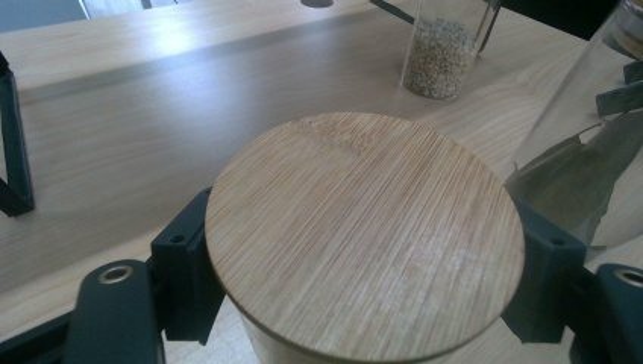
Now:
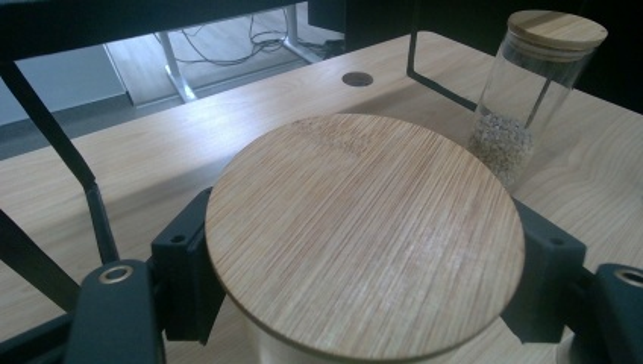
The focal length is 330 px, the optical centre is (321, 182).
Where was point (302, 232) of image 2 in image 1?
moved
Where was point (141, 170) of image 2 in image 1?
[67, 65]
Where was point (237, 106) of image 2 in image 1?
[185, 17]
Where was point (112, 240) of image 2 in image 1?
[21, 121]
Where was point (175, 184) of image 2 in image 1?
[101, 78]
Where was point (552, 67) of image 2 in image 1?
out of view
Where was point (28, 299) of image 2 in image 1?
out of view
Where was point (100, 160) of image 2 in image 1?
[23, 53]
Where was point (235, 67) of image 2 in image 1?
hidden
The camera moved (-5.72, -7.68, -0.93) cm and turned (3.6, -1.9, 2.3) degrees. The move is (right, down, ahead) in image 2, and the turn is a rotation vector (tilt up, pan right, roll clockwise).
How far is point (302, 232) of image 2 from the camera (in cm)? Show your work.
In image 1: it moved, so can't triangulate
Depth ≈ 5.7 cm
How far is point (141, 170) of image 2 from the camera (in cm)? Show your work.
In image 1: (67, 65)
Lens distortion: small
With the camera's turn undone = (67, 65) rotated by (-3.6, 1.9, -2.3) degrees = (85, 100)
Shift in y = 100 - 170 = -70 px
Pixels from centre = 100 - 182 = -82 px
Depth = (focal length · move down - pixels from centre · move ahead) / shift = (330 · (-7.68) - (-82) · (-0.93)) / (-70) = (-2534.4 - 76.26) / (-70) = -2610.66 / (-70) = 37.3 cm
